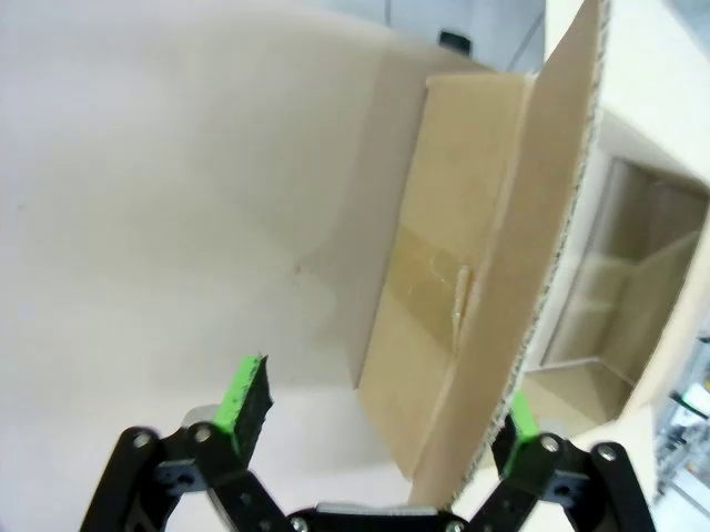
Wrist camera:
Judge whether pixel (75, 282) lies more than 30 centimeters away from the camera. Return JSON.
=> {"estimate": false}
does pixel (60, 275) sit further than 30 centimeters away from the lens
Return JSON.
=> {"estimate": false}
Is pixel (616, 267) or pixel (36, 220) the nearer one? Return JSON.
=> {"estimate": "pixel (36, 220)"}
Please report the distance between the lens and pixel (180, 71). I need it in centimeters. Return JSON.
=> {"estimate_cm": 19.9}
From where this photo was taken, how far away is pixel (546, 330)? I need it in centimeters. Return JSON.
=> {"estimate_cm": 38.7}
Where along the depth axis is pixel (689, 343), counting from the camera? I need it in centimeters. Return JSON.
=> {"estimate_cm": 61.7}
